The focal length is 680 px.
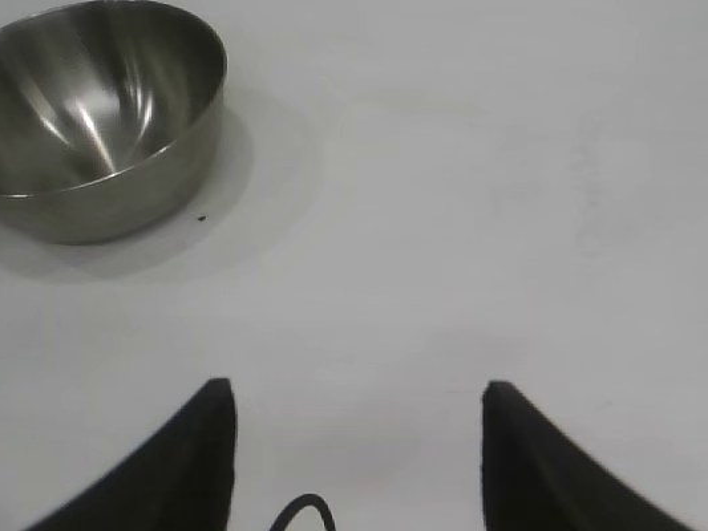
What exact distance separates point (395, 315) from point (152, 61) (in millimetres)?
255

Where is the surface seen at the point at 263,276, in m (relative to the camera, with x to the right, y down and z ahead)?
(-0.054, 0.007, 0.411)

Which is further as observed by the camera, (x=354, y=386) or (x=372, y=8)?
(x=372, y=8)

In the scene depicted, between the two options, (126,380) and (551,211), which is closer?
(126,380)

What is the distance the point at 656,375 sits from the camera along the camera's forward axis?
0.348m

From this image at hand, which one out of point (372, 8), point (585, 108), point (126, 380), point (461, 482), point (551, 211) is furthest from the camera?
point (372, 8)

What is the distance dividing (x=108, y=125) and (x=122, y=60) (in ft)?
0.154

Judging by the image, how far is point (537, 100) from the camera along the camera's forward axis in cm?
50.1

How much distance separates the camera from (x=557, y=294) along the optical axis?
15.18 inches

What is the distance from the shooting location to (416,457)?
0.330m

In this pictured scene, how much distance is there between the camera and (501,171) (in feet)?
1.492

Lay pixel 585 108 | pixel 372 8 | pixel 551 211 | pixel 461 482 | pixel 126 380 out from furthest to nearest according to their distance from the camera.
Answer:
pixel 372 8
pixel 585 108
pixel 551 211
pixel 126 380
pixel 461 482

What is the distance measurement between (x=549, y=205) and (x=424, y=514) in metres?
0.213

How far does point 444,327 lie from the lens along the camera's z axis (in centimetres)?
37.7

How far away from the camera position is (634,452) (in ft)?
1.061

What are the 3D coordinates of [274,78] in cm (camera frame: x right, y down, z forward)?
(-6.4, -15.0, 54.6)

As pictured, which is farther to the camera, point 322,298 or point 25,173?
point 25,173

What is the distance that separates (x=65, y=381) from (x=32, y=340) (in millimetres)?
39

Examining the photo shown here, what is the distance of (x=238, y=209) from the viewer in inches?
17.78

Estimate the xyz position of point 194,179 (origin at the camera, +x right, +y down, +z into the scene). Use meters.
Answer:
(-0.099, -0.053, 0.422)

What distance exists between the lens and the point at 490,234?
41.9cm

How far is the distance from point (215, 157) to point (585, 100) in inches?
10.67

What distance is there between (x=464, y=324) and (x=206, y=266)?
0.529 feet
